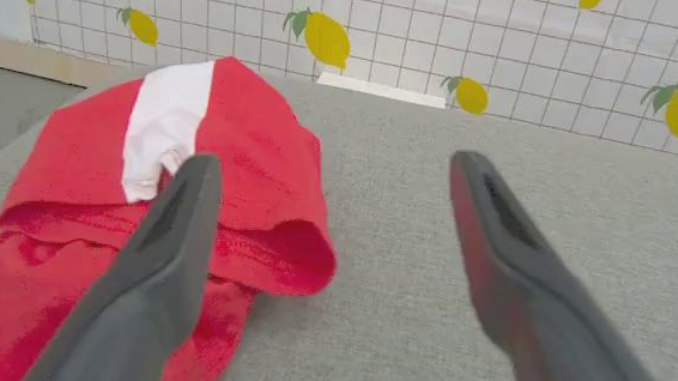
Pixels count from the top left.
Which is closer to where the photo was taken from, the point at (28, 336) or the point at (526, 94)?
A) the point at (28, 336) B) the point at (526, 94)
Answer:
A
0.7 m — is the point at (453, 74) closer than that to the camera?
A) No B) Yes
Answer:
A
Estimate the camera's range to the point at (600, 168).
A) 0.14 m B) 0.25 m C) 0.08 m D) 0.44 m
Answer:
D
